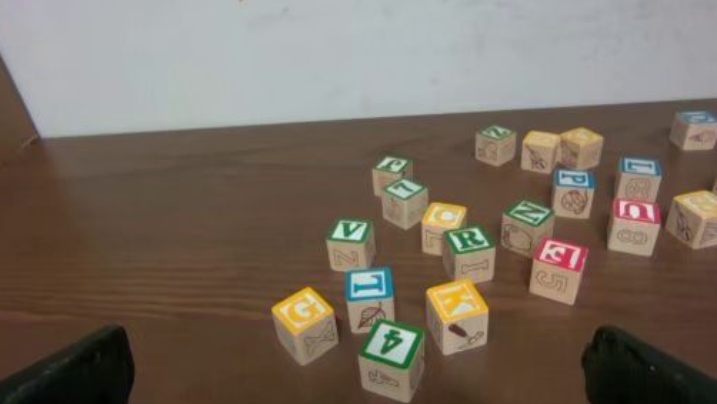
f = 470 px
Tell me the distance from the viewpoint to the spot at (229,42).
~22.8 in
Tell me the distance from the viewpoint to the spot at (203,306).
~13.7 in
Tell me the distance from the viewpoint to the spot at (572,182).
~15.2 in
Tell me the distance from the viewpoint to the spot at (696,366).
~10.6 in
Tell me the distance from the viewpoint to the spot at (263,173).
~20.3 in
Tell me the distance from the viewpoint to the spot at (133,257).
~16.1 in
